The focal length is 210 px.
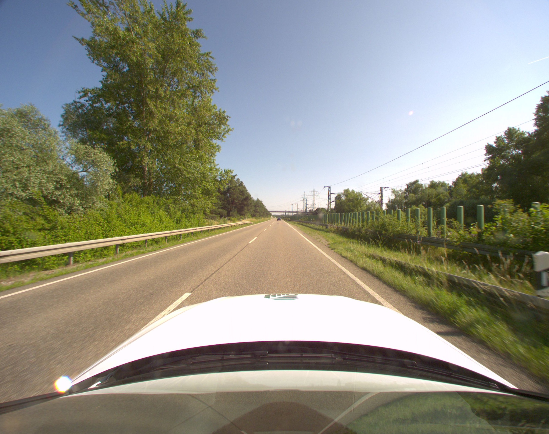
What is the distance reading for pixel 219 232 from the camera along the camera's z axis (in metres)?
21.5

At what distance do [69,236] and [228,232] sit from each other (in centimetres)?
1324

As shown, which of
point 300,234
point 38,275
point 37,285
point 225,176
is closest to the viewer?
point 37,285

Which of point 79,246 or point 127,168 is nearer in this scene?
point 79,246

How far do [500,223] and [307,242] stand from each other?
795cm

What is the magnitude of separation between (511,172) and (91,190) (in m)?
61.2

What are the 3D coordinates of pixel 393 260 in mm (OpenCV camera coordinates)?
(3246, 1254, 5784)

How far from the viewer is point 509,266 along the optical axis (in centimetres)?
546

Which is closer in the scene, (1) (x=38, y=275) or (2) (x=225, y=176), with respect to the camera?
(1) (x=38, y=275)

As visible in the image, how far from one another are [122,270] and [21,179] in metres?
11.3

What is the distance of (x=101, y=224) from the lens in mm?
10310

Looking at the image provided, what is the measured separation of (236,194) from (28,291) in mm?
64209

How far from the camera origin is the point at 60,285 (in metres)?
4.77

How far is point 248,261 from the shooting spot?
7158 millimetres

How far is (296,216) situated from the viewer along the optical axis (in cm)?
5778

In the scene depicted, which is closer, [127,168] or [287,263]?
[287,263]

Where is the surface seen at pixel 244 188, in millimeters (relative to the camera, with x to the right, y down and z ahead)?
(-12521, -9767, 75808)

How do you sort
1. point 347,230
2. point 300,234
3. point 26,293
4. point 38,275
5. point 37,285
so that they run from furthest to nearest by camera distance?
point 300,234 > point 347,230 > point 38,275 > point 37,285 > point 26,293

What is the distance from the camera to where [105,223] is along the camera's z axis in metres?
10.6

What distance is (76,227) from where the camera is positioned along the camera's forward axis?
8.95m

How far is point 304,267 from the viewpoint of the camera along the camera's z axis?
629 cm

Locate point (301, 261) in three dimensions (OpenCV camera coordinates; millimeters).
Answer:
(785, 1538, 6982)

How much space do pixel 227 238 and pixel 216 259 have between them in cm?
789
